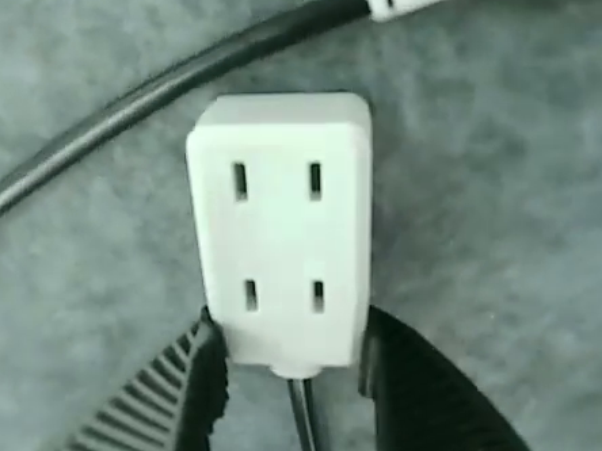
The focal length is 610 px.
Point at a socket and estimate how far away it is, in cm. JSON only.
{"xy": [278, 232], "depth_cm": 10.3}
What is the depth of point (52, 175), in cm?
12.0
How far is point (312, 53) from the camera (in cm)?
10.8
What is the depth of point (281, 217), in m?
0.10
